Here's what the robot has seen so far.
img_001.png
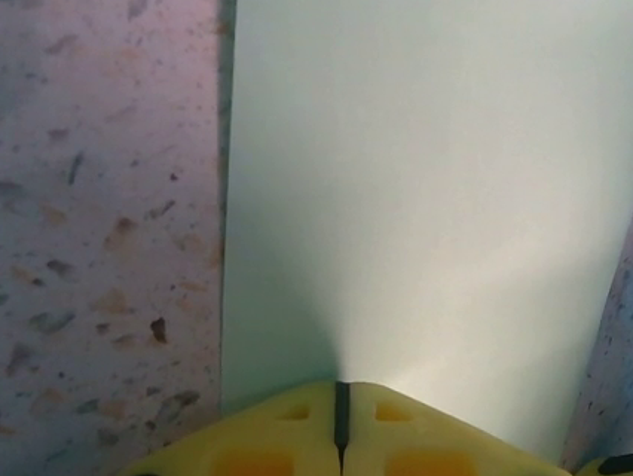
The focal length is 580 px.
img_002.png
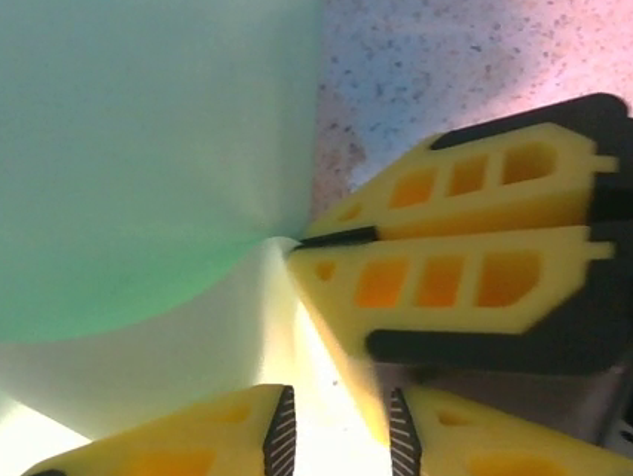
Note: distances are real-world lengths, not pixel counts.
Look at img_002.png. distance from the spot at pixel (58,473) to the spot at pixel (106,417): 49 millimeters
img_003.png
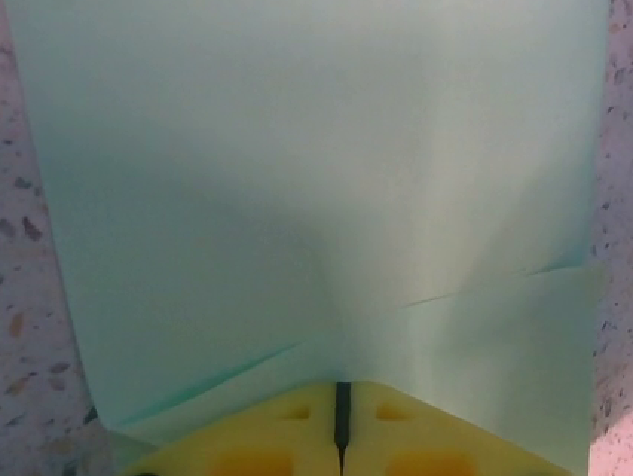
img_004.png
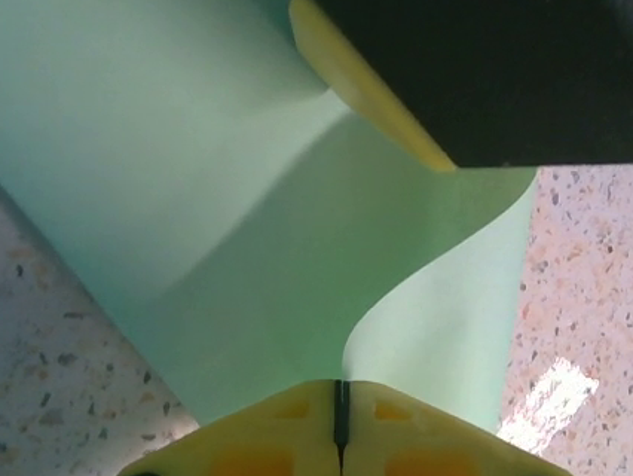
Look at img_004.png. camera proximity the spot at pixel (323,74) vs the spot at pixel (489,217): the spot at pixel (323,74)
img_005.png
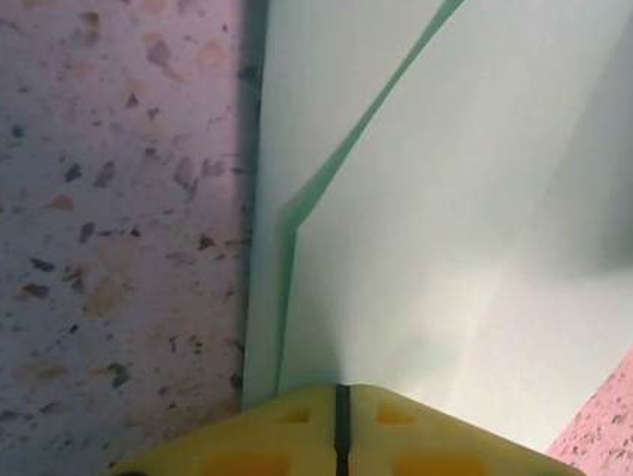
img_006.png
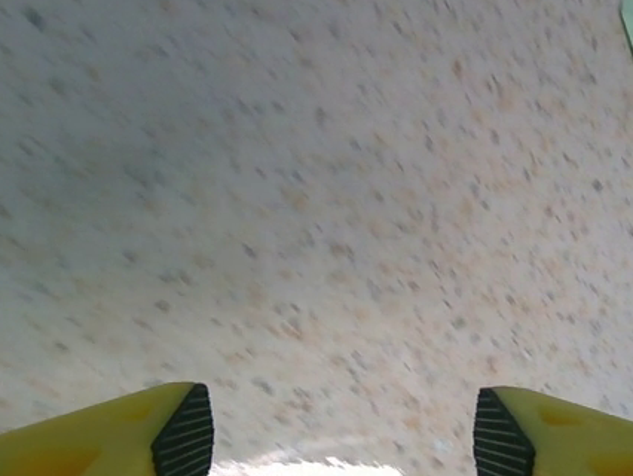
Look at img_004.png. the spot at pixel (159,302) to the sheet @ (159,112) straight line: 35 millimeters
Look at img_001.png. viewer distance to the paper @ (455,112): 92 millimeters
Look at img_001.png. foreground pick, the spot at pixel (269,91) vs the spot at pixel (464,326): the spot at pixel (269,91)
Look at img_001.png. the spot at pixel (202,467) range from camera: 68 millimeters
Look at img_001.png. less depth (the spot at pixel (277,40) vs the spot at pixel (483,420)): the spot at pixel (277,40)
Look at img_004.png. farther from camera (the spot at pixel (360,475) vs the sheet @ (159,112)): the sheet @ (159,112)
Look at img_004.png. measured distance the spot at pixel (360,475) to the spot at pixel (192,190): 64 millimeters
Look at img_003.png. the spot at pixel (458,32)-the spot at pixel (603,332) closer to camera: the spot at pixel (458,32)
